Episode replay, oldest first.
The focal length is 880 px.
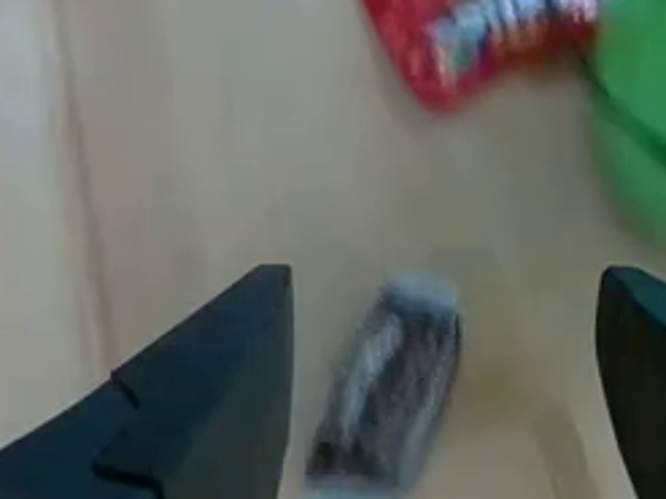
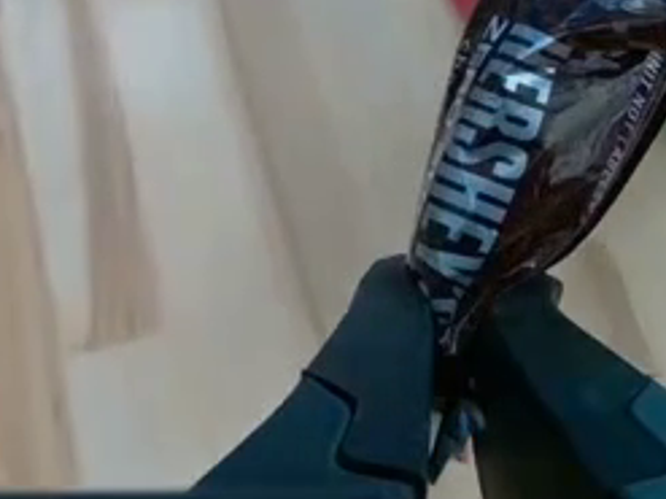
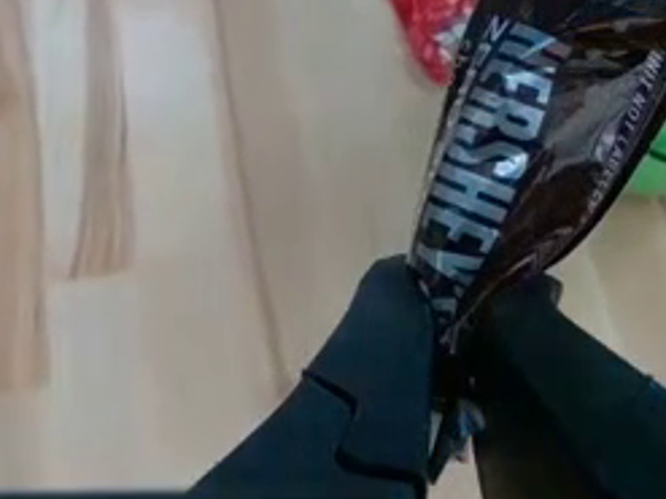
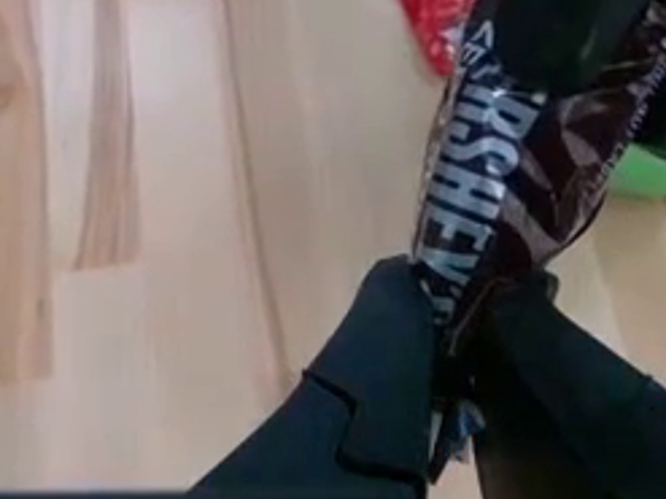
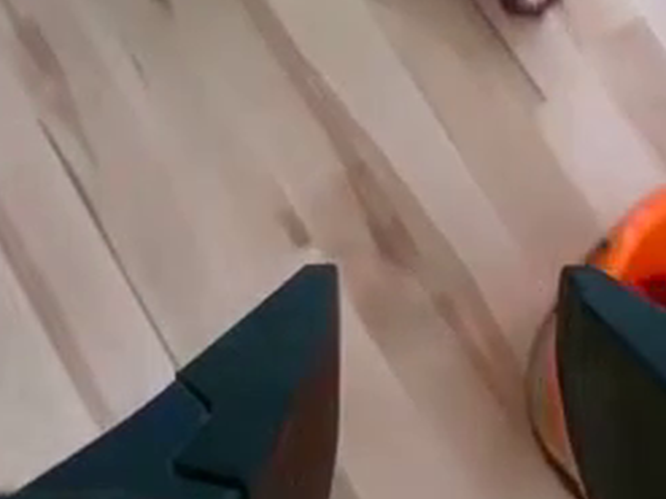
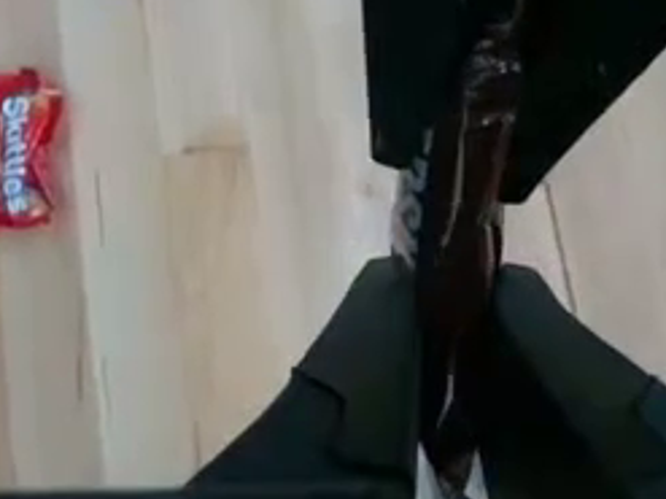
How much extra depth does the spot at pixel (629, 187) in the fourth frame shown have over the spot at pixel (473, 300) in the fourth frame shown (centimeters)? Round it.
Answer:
33cm.
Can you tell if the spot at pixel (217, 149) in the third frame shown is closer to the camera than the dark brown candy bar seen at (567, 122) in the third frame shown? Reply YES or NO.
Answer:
NO.
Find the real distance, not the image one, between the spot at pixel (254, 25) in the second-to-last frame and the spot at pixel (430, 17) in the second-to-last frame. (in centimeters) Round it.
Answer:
9cm.
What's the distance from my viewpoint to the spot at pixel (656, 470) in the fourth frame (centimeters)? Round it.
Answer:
6cm.
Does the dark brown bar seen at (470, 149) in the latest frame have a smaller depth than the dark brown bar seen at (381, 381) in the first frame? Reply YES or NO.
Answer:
YES.
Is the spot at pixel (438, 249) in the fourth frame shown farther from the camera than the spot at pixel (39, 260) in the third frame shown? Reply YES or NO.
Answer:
NO.
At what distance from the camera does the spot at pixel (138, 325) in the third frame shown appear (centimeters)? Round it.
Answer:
42cm.
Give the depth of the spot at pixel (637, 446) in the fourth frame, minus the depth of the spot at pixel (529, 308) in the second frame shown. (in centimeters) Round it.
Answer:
-3cm.
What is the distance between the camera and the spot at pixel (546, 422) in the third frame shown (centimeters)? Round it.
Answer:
7cm.
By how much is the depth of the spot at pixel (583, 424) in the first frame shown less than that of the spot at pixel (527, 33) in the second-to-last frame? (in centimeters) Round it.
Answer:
22cm.
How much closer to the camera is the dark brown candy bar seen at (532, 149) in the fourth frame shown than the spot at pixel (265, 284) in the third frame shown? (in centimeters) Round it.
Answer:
34cm.
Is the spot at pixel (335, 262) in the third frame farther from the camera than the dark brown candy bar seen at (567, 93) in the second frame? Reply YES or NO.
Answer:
YES.
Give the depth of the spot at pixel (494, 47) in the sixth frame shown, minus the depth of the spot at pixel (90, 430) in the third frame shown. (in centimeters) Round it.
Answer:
-32cm.
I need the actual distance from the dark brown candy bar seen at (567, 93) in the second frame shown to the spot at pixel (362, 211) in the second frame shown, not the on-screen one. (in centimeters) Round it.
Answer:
27cm.
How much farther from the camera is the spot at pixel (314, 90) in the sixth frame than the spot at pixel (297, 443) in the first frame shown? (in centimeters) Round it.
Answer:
17cm.
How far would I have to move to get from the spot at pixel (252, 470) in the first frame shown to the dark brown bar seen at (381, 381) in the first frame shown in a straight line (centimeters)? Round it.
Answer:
15cm.
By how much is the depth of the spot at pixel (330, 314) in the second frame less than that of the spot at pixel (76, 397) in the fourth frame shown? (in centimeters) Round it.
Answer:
6cm.
